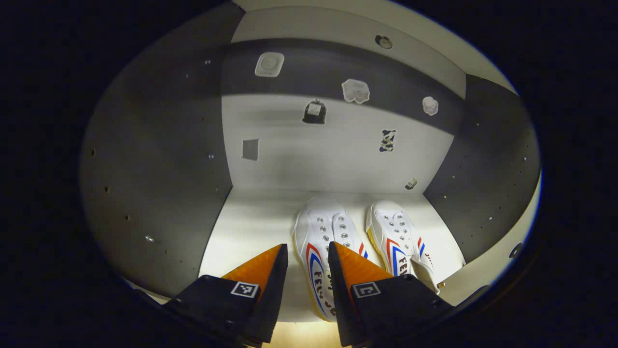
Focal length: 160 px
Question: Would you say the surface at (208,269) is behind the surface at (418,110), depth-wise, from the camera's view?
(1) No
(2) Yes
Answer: (1)

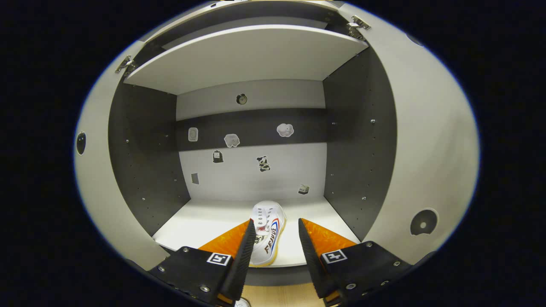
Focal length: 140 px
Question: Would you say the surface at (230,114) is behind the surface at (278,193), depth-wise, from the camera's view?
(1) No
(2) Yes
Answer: (1)

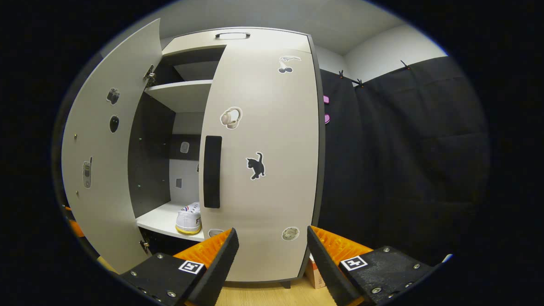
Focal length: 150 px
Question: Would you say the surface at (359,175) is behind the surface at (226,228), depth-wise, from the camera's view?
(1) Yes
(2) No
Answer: (1)

